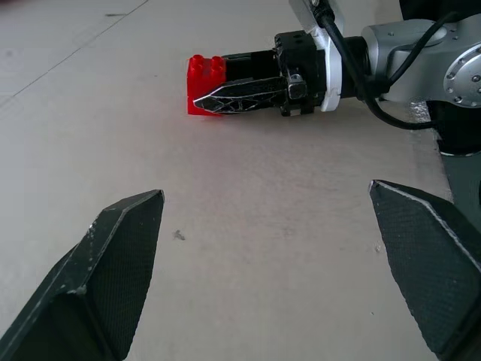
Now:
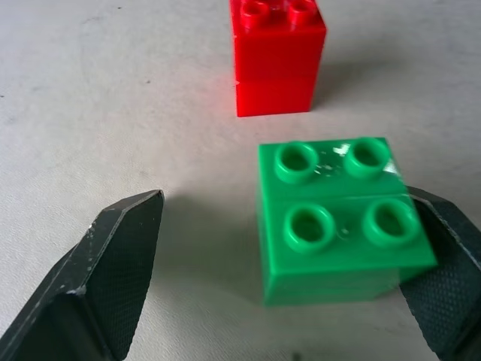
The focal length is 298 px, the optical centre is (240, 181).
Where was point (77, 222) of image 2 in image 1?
[97, 181]
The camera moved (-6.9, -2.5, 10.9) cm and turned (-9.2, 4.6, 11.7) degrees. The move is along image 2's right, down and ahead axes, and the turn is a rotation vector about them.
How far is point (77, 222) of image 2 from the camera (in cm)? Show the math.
Same point in image 1: (97, 181)
Lens distortion: small
Without the rotation = (97, 181) rotated by (9.2, -4.6, -11.7) degrees = (64, 165)
Parallax in y = 165 − 222 = -57 px
Pixels from centre = 165 − 181 = -16 px
Depth = (focal length × move down − pixels from centre × move ahead) ÷ parallax = (298 × (-2.5) − (-16) × 10.9) ÷ (-57) = (-745 − (-174.4)) ÷ (-57) = -570.6 ÷ (-57) = 10.0 cm
